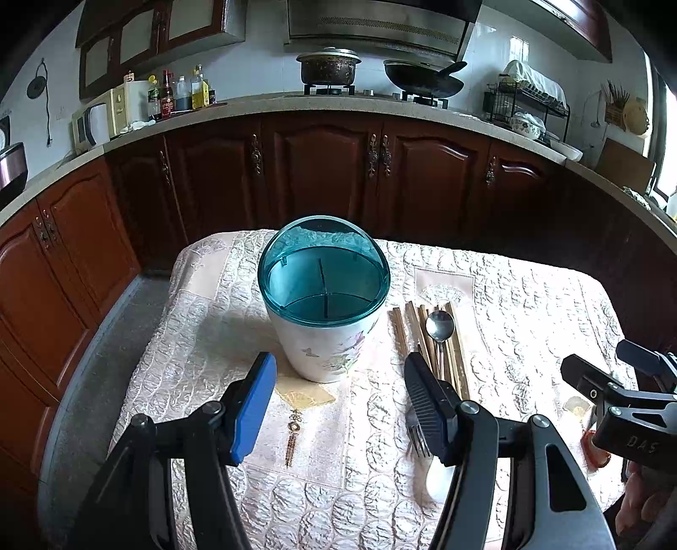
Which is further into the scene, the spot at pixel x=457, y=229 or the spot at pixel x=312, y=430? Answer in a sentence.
In this photo, of the spot at pixel x=457, y=229 and the spot at pixel x=312, y=430, the more distant one is the spot at pixel x=457, y=229.

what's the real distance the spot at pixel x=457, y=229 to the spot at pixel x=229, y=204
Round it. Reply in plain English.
Straight-line distance, the spot at pixel x=457, y=229 to the spot at pixel x=229, y=204: 91 cm.

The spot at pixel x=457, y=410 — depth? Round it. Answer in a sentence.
The estimated depth of the spot at pixel x=457, y=410 from the camera is 7 cm.

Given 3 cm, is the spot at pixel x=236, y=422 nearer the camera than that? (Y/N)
N

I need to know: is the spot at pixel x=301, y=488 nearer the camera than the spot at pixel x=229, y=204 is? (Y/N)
Y

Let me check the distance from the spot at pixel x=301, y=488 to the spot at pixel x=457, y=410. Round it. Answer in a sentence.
A string stretched from the spot at pixel x=301, y=488 to the spot at pixel x=457, y=410 would measure 20 cm.

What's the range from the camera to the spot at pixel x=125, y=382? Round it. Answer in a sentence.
The spot at pixel x=125, y=382 lies at roughly 74 cm from the camera.

